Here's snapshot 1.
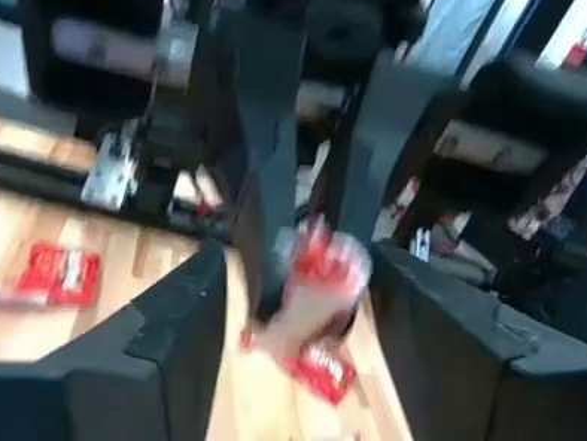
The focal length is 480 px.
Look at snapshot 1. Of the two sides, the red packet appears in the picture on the left.
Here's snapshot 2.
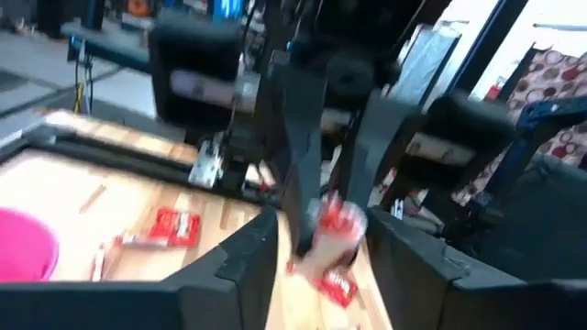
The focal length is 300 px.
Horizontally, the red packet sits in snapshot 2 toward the left.
